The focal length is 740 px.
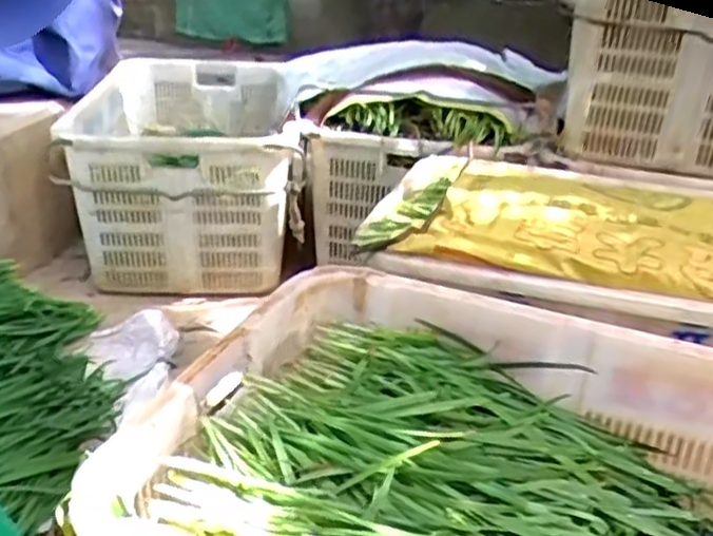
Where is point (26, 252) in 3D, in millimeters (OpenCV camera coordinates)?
(-700, -32, 1579)

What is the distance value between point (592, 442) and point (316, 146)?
2.600ft

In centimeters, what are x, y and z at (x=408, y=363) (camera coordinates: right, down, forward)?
(5.6, 10.3, 80.3)

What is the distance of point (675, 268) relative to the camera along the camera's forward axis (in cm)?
90.9

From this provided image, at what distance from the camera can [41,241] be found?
1.59 metres

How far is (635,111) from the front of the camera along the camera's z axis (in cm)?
136.3

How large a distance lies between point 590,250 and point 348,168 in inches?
23.60

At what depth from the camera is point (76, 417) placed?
3.487 ft

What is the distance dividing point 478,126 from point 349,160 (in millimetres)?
247

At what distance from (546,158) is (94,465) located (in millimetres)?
1000

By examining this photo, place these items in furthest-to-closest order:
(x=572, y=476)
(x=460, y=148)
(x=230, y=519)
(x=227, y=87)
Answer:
(x=227, y=87)
(x=460, y=148)
(x=572, y=476)
(x=230, y=519)

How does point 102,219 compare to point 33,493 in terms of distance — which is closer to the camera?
point 33,493

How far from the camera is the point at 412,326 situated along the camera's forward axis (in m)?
0.90

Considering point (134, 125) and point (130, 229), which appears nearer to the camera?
point (130, 229)

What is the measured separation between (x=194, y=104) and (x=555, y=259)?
1.22m

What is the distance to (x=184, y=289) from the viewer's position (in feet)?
4.88

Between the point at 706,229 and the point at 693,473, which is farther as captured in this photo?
the point at 706,229

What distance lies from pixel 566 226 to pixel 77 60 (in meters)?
1.08

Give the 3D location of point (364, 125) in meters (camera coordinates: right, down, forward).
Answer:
(0.015, -0.263, 1.366)

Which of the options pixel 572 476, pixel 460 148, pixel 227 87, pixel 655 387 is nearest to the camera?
pixel 572 476

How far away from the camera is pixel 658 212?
1.06 meters

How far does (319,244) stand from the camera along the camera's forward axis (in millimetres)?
1564

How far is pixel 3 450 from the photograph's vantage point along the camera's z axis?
99.0 cm
